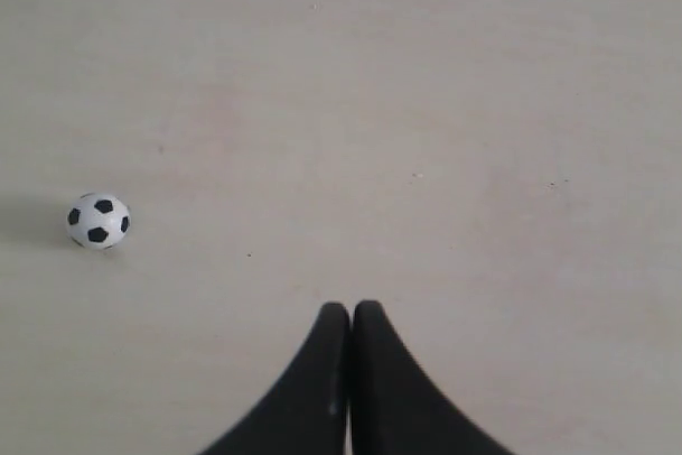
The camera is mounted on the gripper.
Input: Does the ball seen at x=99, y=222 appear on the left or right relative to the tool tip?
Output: Left, as far as I can tell.
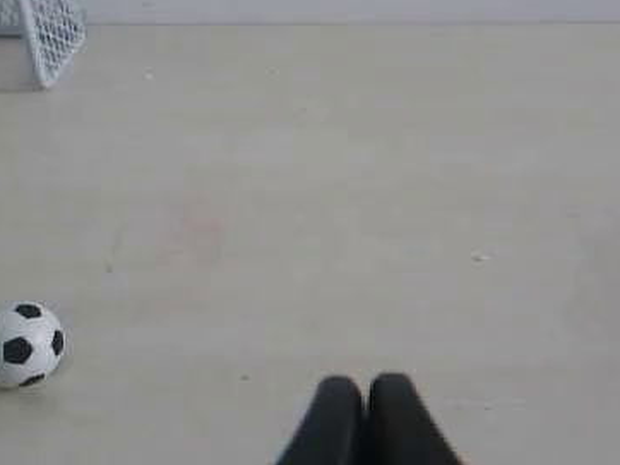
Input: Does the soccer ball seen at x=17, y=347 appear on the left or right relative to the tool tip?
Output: Left, as far as I can tell.
